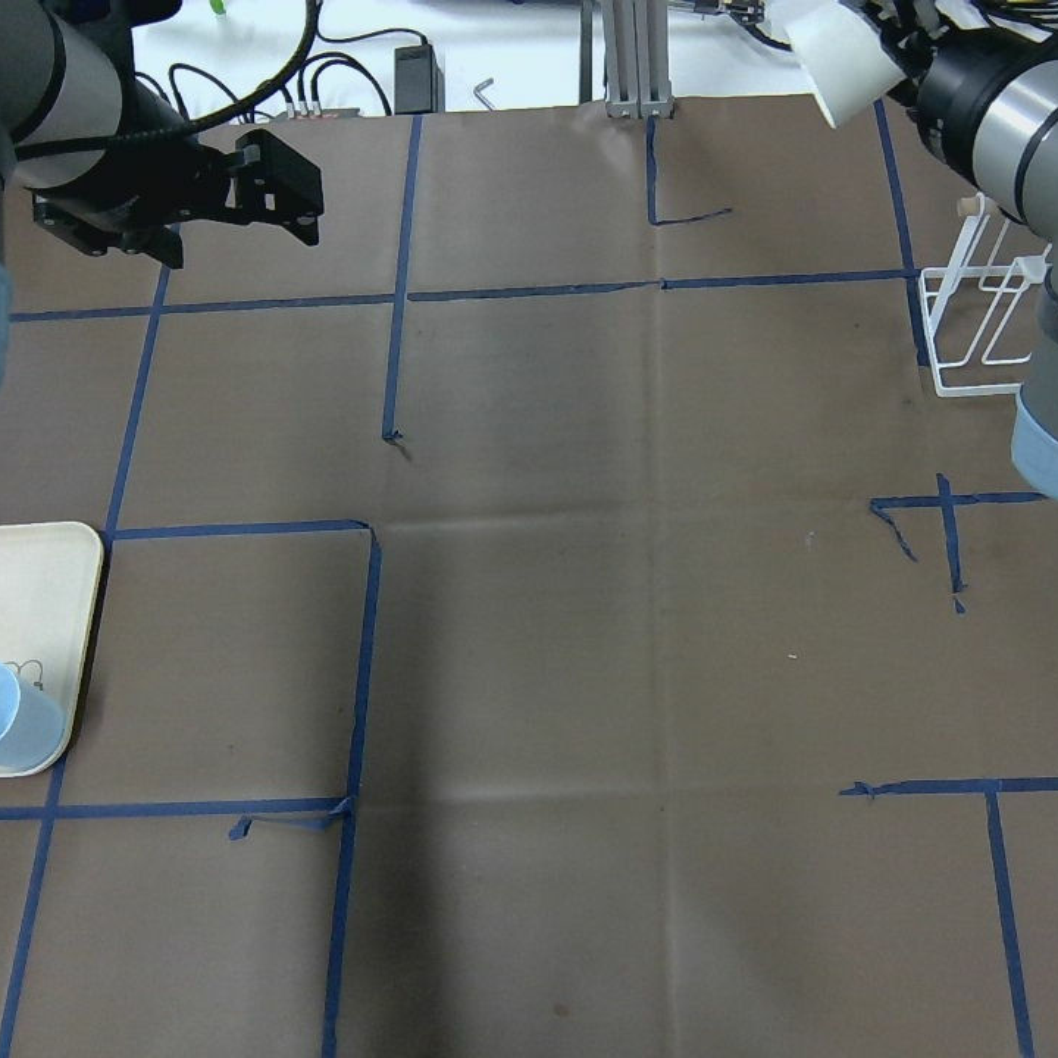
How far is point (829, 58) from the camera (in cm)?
62.9
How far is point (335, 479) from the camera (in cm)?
91.2
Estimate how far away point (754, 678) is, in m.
0.82
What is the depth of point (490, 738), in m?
0.81
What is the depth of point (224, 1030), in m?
0.74
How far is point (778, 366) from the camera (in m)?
0.94
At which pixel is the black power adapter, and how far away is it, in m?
(419, 85), 1.193 m
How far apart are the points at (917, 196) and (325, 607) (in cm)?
68.1
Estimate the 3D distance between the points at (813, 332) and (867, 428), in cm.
10.8
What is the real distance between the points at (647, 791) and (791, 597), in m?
0.20
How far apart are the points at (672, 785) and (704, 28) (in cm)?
91.0
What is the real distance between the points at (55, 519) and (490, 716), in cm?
43.6
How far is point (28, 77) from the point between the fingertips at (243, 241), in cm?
22.8
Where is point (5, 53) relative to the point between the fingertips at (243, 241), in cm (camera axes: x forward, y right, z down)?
-24.3, -0.1, -0.6
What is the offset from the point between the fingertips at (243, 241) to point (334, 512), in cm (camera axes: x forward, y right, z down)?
25.3, -1.7, 16.7
